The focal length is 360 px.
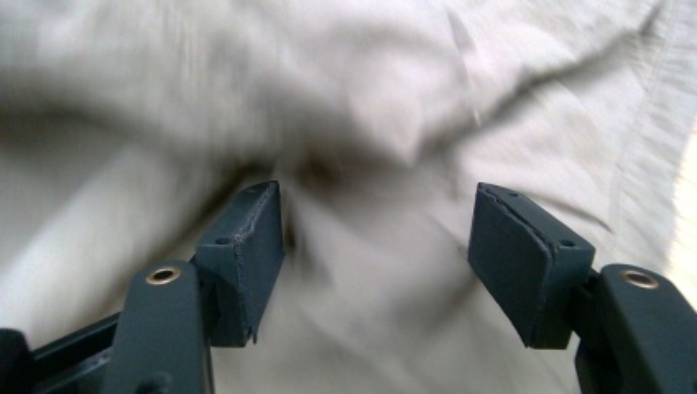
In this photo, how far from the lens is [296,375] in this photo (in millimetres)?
89

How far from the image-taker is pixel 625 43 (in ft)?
0.590

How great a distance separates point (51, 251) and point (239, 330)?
0.065 meters

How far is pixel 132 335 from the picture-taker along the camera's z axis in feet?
0.174

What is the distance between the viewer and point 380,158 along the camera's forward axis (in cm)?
12.5

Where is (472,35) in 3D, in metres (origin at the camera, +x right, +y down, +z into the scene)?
(0.061, -0.079, 0.171)

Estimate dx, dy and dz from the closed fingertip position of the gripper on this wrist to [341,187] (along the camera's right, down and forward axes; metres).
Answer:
(-0.011, -0.012, 0.010)

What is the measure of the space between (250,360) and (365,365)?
0.029 m

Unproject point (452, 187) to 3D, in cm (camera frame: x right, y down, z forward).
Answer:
(3.7, -0.4, 12.6)

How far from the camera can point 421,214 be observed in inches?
4.65

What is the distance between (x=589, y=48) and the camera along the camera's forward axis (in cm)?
17.2

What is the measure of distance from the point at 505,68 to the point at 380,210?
0.098m

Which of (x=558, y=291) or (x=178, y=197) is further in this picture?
(x=178, y=197)

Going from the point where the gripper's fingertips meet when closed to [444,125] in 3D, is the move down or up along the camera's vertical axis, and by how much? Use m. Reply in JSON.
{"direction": "up", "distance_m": 0.036}

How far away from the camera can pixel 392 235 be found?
11.2cm

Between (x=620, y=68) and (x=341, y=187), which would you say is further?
(x=620, y=68)

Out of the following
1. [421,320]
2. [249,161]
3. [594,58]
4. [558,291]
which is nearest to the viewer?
[558,291]

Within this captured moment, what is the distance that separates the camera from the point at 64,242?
0.325 ft

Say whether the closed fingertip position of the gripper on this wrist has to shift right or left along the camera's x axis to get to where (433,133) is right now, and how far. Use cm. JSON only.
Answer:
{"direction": "right", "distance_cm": 2.3}

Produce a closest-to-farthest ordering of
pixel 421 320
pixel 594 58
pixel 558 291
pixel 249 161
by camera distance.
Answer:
pixel 558 291, pixel 421 320, pixel 249 161, pixel 594 58

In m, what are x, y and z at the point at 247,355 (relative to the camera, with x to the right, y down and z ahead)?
(-0.025, 0.040, 0.091)

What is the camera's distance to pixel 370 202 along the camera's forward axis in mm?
120

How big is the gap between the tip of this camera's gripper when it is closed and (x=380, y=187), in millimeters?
17

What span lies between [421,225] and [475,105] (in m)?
0.064

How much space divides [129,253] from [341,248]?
2.39 inches

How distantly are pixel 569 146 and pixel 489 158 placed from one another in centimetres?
3.5
